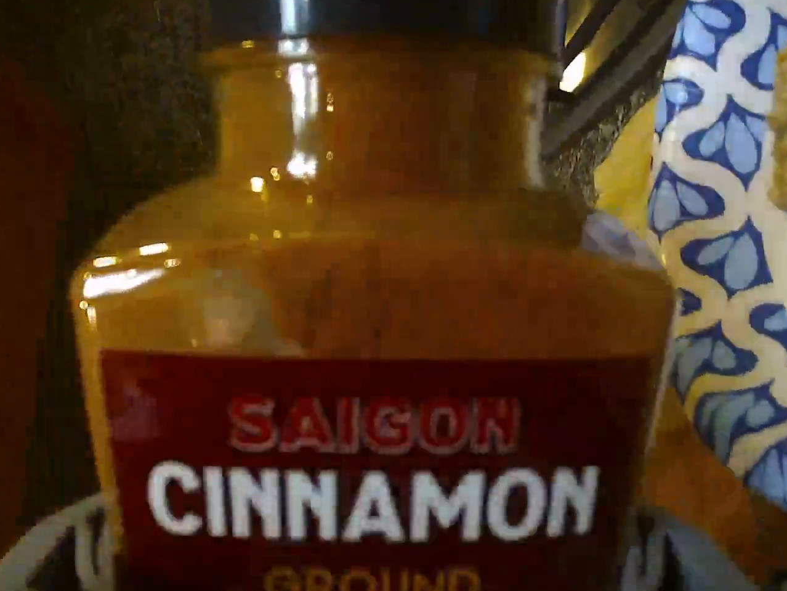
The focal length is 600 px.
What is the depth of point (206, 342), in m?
0.067
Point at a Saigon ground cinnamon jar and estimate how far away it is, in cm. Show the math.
Location: (372, 388)
Edge pixels: (88, 411), (667, 338)
Span in the image = sqrt((667 - 88)**2 + (411 - 338)**2) = 584 px
Actual span ~ 7.3 cm
Depth = focal length * actual span / span in the image = 600 * 7.3 / 584 = 7.5 cm
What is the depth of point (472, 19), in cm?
6.9
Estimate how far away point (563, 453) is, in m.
0.073
